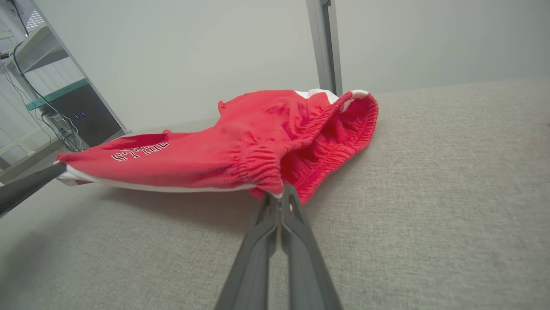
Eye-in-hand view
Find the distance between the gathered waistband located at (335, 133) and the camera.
The depth is 19.6 cm.
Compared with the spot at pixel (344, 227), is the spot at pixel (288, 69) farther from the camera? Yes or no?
Yes
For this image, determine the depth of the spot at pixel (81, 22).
Its depth is about 76.9 cm.
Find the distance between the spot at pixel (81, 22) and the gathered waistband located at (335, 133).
I'd say 109.6 cm.
